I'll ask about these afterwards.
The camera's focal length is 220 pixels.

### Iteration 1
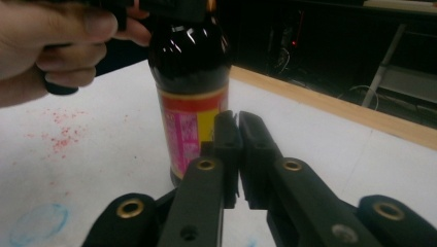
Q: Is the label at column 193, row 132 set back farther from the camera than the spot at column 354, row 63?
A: No.
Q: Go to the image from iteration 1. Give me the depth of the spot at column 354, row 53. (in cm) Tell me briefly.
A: Close to 154.6 centimetres.
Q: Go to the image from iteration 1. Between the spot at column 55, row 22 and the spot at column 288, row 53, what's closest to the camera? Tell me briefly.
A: The spot at column 55, row 22 is closest.

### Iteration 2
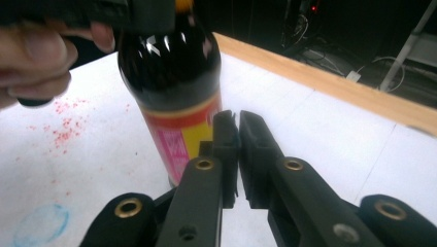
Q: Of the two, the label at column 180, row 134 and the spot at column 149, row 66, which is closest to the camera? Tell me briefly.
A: It's the spot at column 149, row 66.
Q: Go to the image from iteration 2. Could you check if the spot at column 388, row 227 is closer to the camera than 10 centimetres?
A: Yes.
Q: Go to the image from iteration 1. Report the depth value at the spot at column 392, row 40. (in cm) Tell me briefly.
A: 131.4 centimetres.
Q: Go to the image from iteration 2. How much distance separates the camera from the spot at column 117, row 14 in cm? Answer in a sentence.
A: The camera is 10.2 centimetres from the spot at column 117, row 14.
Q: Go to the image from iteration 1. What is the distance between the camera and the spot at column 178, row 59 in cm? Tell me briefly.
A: About 14.8 centimetres from the camera.
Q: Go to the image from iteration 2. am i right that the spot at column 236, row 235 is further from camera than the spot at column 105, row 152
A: No.
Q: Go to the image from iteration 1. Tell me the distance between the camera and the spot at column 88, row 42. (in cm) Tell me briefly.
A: Roughly 13.6 centimetres from the viewpoint.
